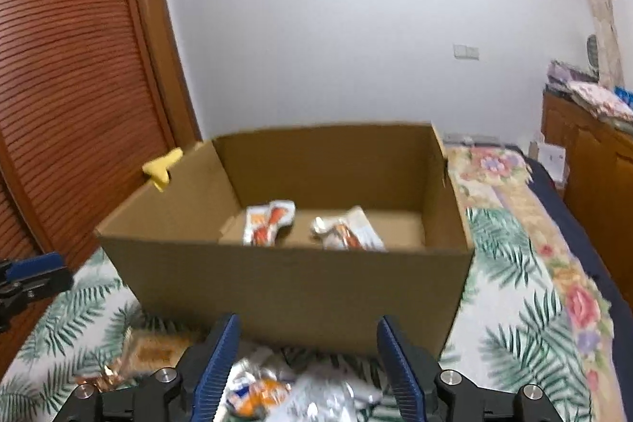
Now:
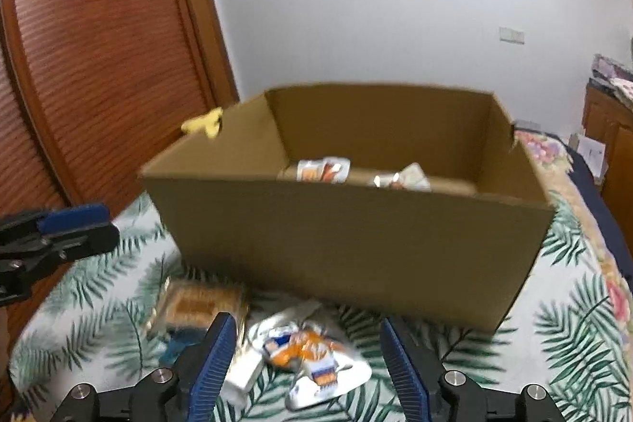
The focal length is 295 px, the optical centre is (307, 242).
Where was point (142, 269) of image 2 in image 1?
[107, 318]
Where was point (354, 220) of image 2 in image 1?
[279, 276]
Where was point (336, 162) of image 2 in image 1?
[282, 206]
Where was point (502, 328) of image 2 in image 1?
[444, 357]
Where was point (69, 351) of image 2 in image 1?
[47, 397]
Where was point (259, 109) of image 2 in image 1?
[208, 158]
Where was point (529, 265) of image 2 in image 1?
[455, 303]
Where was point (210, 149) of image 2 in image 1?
[161, 202]
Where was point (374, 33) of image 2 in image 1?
[330, 62]
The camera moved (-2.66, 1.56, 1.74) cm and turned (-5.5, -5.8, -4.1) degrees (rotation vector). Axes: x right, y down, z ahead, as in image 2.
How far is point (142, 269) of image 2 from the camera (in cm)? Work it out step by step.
In image 1: (107, 318)
Lens distortion: too large to triangulate
Depth by eye ≈ 31.6 cm
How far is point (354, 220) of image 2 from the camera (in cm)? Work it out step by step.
In image 1: (279, 276)
Lens distortion: small
Without the rotation = (279, 276) rotated by (5.5, 5.8, 4.1) degrees = (308, 246)
Disparity in x = 308 − 354 = -46 px
Pixels from centre = 308 − 307 = 1 px
Depth = (focal length × move right − pixels from centre × move ahead) ÷ disparity = (295 × (-2.66) − 1 × 1.74) ÷ (-46) = (-784.7 − 1.74) ÷ (-46) = -786.44 ÷ (-46) = 17.1 cm
